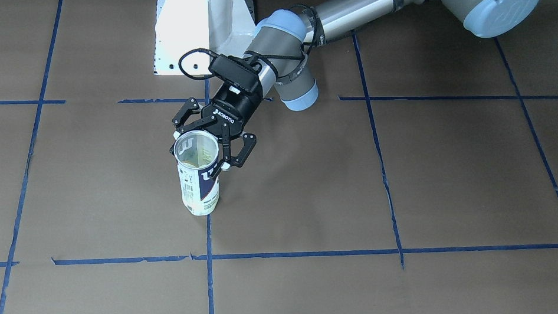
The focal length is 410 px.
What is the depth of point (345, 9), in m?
0.839
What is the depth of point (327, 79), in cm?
104.1
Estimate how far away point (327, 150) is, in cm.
95.7
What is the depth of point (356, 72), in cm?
105.8
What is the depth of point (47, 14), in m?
1.077
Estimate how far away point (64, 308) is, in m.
0.780
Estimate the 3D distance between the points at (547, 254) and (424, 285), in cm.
29.2
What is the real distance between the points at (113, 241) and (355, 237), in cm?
50.8
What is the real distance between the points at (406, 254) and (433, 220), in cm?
10.9
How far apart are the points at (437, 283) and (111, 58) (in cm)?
92.5
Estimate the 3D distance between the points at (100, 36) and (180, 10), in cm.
23.1
